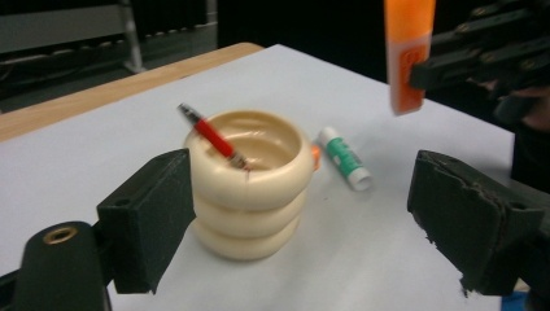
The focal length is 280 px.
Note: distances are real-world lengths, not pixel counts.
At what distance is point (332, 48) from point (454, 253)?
1238mm

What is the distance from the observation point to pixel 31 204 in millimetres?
263

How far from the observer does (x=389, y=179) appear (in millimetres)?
351

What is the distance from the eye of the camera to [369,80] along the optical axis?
575 millimetres

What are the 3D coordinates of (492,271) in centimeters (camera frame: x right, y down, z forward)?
(5.0, 2.7, 6.5)

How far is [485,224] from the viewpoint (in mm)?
65

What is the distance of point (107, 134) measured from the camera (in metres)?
0.352

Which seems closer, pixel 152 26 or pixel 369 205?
pixel 369 205

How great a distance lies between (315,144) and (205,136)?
0.684 ft

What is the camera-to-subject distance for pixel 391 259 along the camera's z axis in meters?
0.264

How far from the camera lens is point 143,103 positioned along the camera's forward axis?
0.415m

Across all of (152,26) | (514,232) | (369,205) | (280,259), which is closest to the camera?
(514,232)

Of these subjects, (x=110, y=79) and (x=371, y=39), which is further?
(x=110, y=79)

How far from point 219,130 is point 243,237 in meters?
0.093

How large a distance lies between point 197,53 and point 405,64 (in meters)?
2.152

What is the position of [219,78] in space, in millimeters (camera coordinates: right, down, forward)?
(-99, -139, 503)

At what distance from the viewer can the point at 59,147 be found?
1.067 feet
